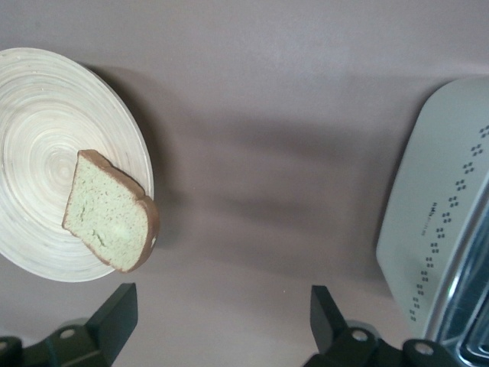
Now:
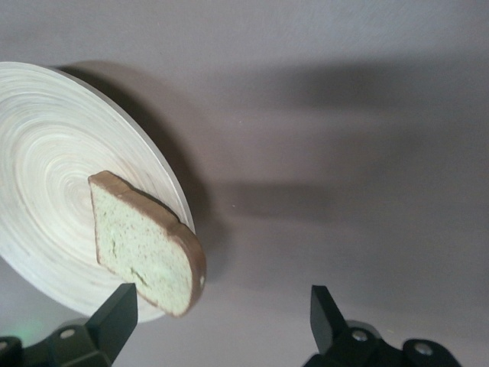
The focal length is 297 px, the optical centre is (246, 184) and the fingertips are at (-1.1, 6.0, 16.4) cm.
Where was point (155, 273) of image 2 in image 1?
[115, 233]
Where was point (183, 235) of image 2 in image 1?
[148, 201]
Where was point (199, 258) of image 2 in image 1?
[155, 221]
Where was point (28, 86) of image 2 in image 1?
[51, 70]
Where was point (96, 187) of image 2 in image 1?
[83, 159]
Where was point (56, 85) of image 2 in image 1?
[75, 74]
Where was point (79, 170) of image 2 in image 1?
[66, 143]
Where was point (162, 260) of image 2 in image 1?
[125, 221]
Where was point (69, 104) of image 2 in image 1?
[79, 89]
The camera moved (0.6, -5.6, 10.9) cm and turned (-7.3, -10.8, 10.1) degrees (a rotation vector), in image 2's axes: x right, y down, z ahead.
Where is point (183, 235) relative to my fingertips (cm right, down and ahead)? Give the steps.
Match in image 1: (148, 201)
Lens distortion: small
With the camera's turn undone = (148, 201) rotated by (7.3, 10.8, -10.1) degrees = (208, 175)
Parallax in y = 175 − 235 = -60 px
Pixels from centre = 175 − 184 = -9 px
Depth = (focal length × move down − pixels from centre × move ahead) ÷ parallax = (297 × (-5.6) − (-9) × 10.9) ÷ (-60) = (-1663.2 − (-98.1)) ÷ (-60) = -1565.1 ÷ (-60) = 26.1 cm
Right of the camera = (x − centre x) × depth ÷ focal length = (183 − 246) × 26.1 ÷ 297 = -5.5 cm
Down from the camera = (y − centre y) × depth ÷ focal length = (235 − 184) × 26.1 ÷ 297 = 4.5 cm
From the fingertips = (right, down, depth) − fingertips = (-5.5, 4.5, 26.1) − (-1.1, 6.0, 16.4) = (-4.4, -1.5, 9.7) cm
Between the fingers? no
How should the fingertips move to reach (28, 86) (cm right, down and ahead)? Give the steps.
Match in image 1: (51, 70)
Lens distortion: small
With the camera's turn undone = (51, 70) rotated by (7.3, 10.8, -10.1) degrees = (97, 69)
Parallax in x = 97 − 28 = 69 px
Pixels from centre = 97 − 246 = -149 px
Depth = (focal length × move right − pixels from centre × move ahead) ÷ parallax = (297 × 0.6 − (-149) × 10.9) ÷ 69 = (178.2 − (-1624.1)) ÷ 69 = 1802.3 ÷ 69 = 26.1 cm
Right of the camera ≈ -19.4 cm
Down from the camera ≈ -8.8 cm
From the fingertips = (right, down, depth) − fingertips = (-19.4, -8.8, 26.1) − (-1.1, 6.0, 16.4) = (-18.3, -14.8, 9.7) cm
Between the fingers? no
